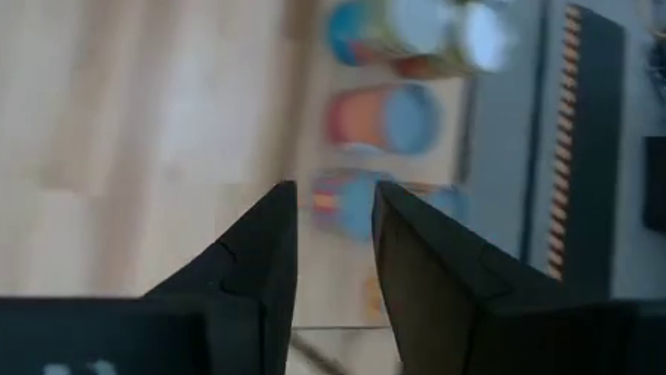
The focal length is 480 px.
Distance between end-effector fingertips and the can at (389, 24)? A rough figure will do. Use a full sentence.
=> Distance from the claw tips to the can at (389, 24) is estimated at 293 mm.
